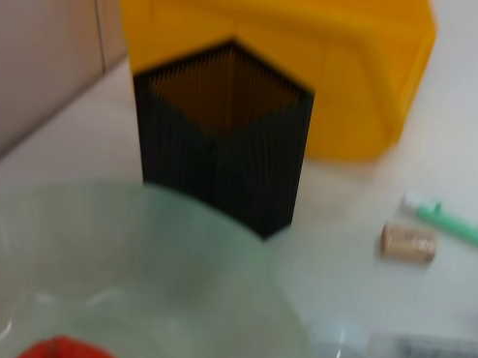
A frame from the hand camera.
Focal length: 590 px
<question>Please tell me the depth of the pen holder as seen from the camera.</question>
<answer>About 29.0 cm.</answer>
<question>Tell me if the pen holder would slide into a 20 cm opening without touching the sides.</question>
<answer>yep</answer>
